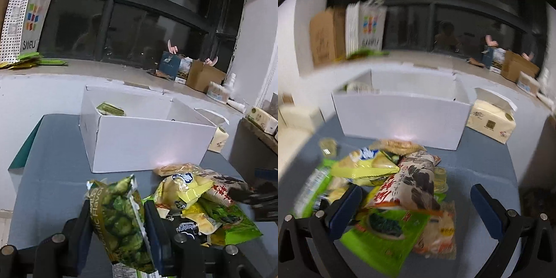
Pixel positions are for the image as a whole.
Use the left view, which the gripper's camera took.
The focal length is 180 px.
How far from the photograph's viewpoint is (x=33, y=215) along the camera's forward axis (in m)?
0.20

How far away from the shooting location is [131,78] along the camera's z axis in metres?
0.63

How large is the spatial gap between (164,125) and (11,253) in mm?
306

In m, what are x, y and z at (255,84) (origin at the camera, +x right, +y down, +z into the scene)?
(0.629, -0.310, 0.755)

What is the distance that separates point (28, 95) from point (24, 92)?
1.6cm

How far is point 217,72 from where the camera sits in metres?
0.83

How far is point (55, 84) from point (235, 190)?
0.52 m

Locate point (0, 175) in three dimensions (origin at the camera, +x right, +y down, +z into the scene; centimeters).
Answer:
(-56.9, 13.5, 54.4)

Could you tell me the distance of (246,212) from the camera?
0.34 m

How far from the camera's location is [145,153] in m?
0.35

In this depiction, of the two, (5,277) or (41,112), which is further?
(41,112)

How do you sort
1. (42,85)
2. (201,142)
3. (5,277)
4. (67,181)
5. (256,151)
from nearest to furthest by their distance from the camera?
1. (5,277)
2. (67,181)
3. (201,142)
4. (42,85)
5. (256,151)

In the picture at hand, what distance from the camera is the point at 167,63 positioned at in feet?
3.22

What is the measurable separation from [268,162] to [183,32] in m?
1.16

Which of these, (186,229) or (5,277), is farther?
(186,229)

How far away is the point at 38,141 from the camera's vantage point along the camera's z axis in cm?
36.4

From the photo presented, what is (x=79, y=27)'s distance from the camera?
840mm
